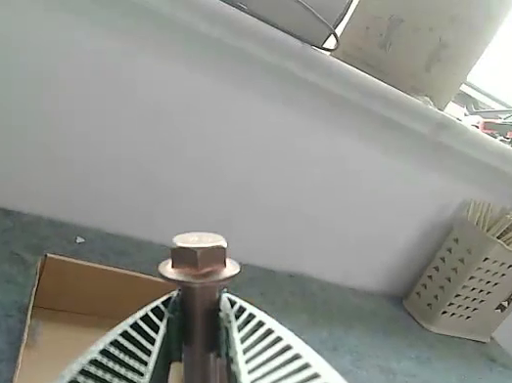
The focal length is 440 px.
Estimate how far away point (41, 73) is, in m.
0.408
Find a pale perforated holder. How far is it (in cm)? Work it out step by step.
Location: (479, 285)
Edges: (440, 332), (501, 242)
Apparent span = sqrt((501 - 440)^2 + (332 - 242)^2) = 109 px
Actual span ≈ 15.5 cm
Depth = focal length * actual span / apparent span = 440 * 15.5 / 109 = 62.6 cm
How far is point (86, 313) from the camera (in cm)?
37.2
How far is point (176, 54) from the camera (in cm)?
42.2
